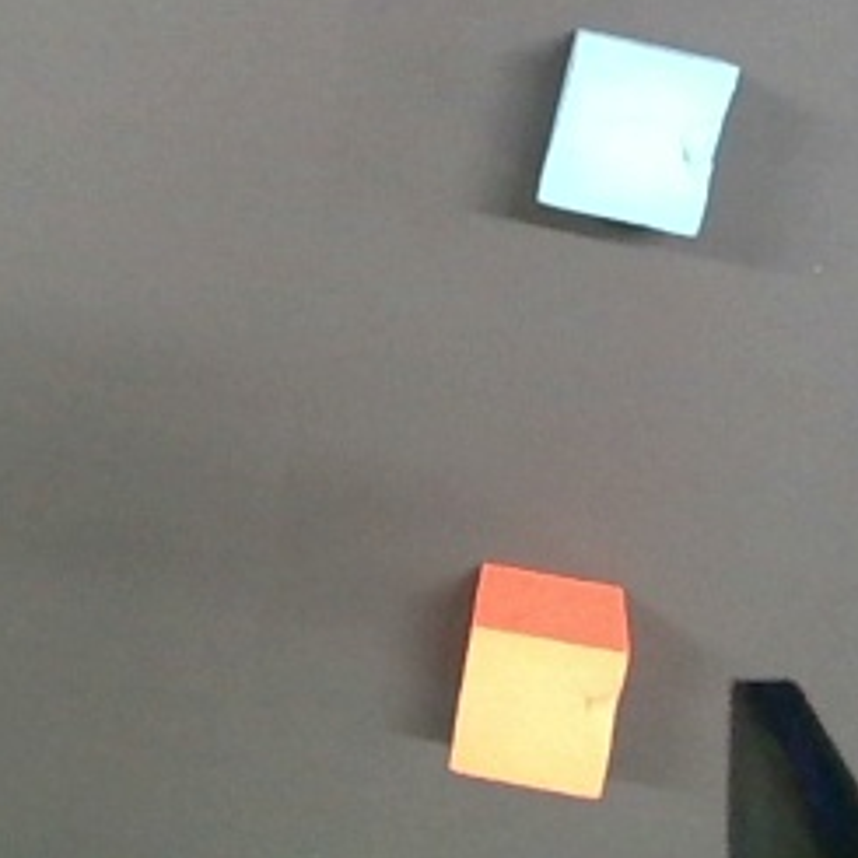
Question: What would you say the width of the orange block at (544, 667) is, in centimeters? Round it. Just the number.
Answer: 6

